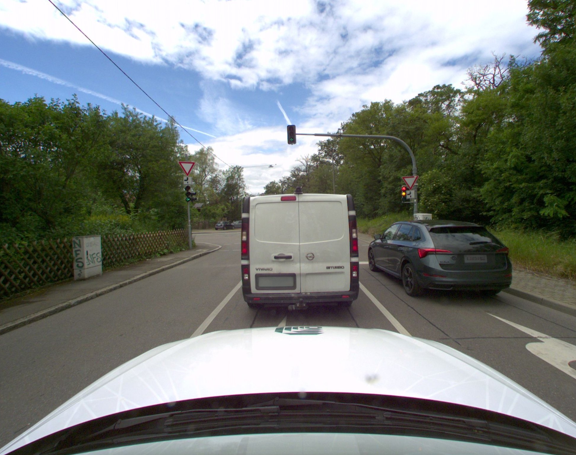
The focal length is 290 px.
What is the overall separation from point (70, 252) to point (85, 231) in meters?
1.08

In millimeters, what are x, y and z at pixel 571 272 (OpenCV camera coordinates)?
(5962, 921, 5969)

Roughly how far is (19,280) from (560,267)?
11.7 metres

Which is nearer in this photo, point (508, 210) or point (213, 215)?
point (508, 210)

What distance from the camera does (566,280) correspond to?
19.3 ft

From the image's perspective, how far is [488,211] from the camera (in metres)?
14.7

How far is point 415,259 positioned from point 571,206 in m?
10.1

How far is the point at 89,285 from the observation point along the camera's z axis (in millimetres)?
7074

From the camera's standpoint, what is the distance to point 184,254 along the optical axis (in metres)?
12.7

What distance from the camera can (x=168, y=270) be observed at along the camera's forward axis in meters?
9.57

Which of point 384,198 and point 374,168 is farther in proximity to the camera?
point 374,168

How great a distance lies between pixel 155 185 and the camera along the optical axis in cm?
1538

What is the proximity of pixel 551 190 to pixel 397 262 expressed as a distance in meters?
9.09

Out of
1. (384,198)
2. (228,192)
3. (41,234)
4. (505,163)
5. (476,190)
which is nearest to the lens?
(41,234)

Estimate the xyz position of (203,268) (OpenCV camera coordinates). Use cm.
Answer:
(-281, 134, 967)

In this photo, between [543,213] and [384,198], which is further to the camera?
[384,198]

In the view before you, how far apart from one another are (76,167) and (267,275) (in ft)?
21.6

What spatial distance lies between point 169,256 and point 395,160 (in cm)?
1836

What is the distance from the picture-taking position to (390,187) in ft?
75.9

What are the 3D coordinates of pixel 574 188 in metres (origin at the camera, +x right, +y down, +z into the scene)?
(10.83, -1.47, 10.62)

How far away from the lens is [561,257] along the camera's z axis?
6.37 metres

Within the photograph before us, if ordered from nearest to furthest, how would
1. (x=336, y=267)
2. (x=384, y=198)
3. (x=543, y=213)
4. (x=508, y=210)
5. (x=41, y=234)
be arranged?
(x=336, y=267), (x=41, y=234), (x=543, y=213), (x=508, y=210), (x=384, y=198)

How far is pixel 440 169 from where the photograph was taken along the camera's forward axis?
21518 mm
